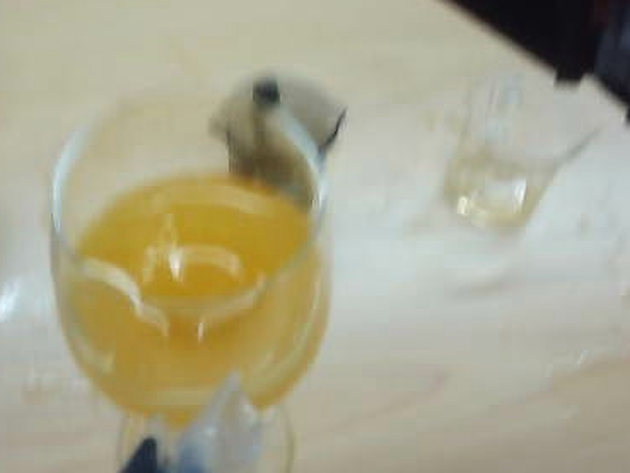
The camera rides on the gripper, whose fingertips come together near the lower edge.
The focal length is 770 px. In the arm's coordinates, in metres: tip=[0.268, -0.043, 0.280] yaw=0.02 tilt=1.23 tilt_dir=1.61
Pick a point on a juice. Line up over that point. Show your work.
Juice: pixel (197, 282)
Going straight down, the gripper lands: below the image
Gap right in the image ≈ -0.006 m
Gap up in the image ≈ 0.082 m
Image right, in the arm's axes = (cos(yaw), sin(yaw)) = (cos(0.02), sin(0.02)) = (1.000, 0.020)
Image up, in the arm's axes = (-sin(yaw), cos(yaw)) = (-0.020, 1.000)
Move = gap right × image right + gap up × image up = -0.006 × (1.000, 0.020) + 0.082 × (-0.020, 1.000) = (-0.008, 0.082) m
New position = tip + move = (0.268, -0.043) + (-0.008, 0.082) = (0.260, 0.039) m
Length of the move = √((-0.008)² + 0.082²) = 0.082 m
Lined up already (within 0.02 m)? 0.082 ≥ 0.02, so no
